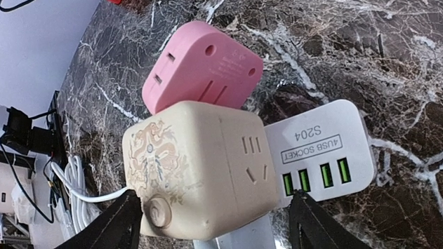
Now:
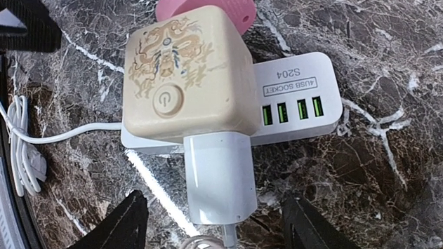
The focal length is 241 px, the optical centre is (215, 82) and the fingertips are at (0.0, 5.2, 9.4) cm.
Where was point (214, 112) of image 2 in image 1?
[197, 232]
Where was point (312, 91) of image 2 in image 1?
[336, 153]
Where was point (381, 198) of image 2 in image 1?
out of view
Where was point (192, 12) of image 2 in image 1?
[166, 112]
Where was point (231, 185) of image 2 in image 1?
out of view
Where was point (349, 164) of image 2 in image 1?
[391, 218]
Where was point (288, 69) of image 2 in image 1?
[308, 127]
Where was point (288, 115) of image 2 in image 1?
[311, 184]
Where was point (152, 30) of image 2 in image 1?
[137, 133]
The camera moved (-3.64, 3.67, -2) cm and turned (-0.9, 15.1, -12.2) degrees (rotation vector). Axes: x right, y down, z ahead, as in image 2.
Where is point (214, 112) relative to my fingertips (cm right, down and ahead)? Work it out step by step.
Match in image 1: (197, 232)
Lens distortion: noticeable, but triangulation still works here
Without the rotation = (197, 232) rotated by (0.9, -15.1, 12.2) degrees = (97, 223)
Disparity in x = 97 − 214 = -117 px
Pixels from centre = 97 − 215 = -118 px
Depth = (focal length × move right − pixels from centre × move ahead) / disparity = (241 × (-3.64) − (-118) × (-2)) / (-117) = (-877.24 − 236) / (-117) = -1113.24 / (-117) = 9.5 cm
Right of the camera = (x − centre x) × depth / focal length = (214 − 215) × 9.5 / 241 = 0.0 cm
Down from the camera = (y − centre y) × depth / focal length = (112 − 82) × 9.5 / 241 = 1.2 cm
From the fingertips = (right, down, depth) − fingertips = (0.0, 1.2, 9.5) − (0.0, 5.2, 9.4) = (0.0, -4.0, 0.1) cm
Would closing now pinch that exact spot? no
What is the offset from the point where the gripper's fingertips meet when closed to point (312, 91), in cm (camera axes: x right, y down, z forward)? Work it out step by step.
Match in image 1: (336, 153)
Lens distortion: too large to triangulate
Depth by eye ≈ 13.8 cm
Right of the camera ≈ 5.9 cm
Down from the camera ≈ 0.6 cm
From the fingertips = (right, down, depth) − fingertips = (5.9, 0.6, 13.8) − (0.0, 5.2, 9.4) = (5.9, -4.6, 4.4) cm
Would closing now pinch that exact spot? no
